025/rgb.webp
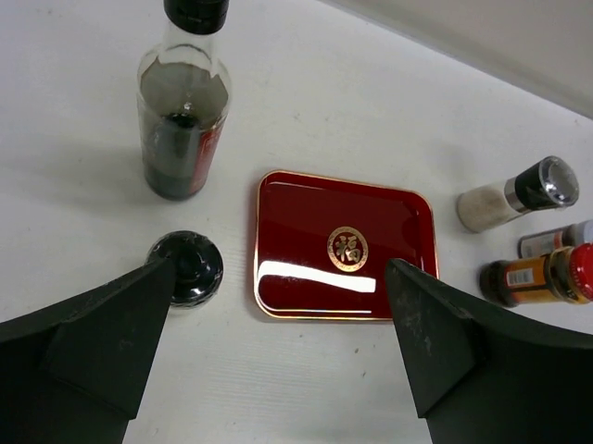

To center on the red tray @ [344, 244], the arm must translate right.
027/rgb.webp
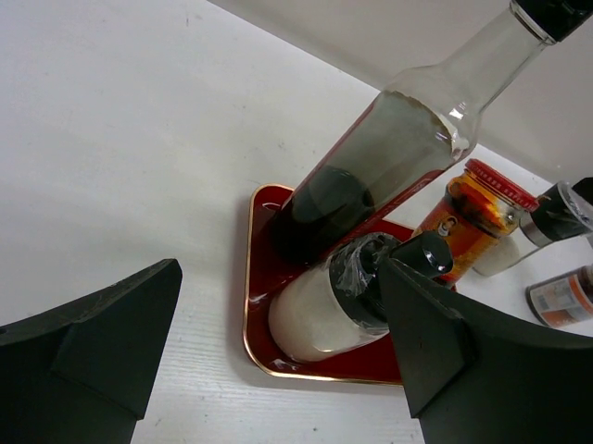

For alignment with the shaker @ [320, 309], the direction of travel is right.
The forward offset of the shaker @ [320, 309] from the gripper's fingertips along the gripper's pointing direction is 0.023 meters.
